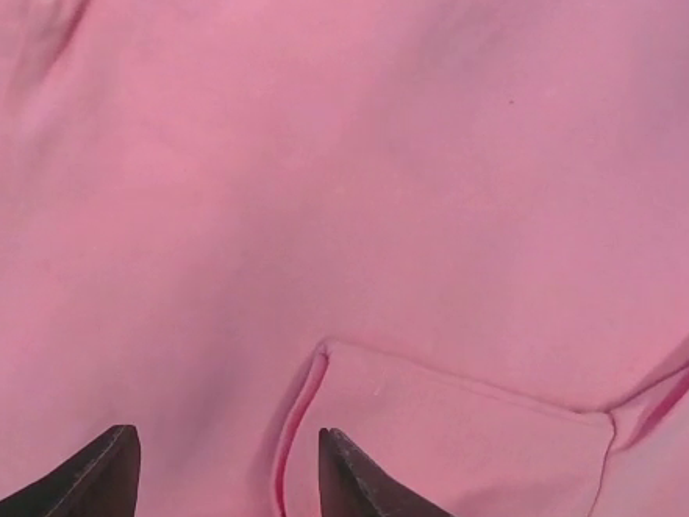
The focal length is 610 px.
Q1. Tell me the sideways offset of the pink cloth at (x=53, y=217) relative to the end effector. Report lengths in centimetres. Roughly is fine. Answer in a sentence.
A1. The left-right offset of the pink cloth with respect to the end effector is 6 cm left.

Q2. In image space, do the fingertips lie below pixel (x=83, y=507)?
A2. No.

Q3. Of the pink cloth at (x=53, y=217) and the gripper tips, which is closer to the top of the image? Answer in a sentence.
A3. The pink cloth at (x=53, y=217) is nearer the top of the image than the gripper tips.

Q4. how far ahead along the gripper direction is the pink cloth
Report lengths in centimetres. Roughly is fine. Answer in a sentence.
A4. Ignoring sideways offset, the pink cloth is ahead of the fingertips along the tool axis by 9 cm.

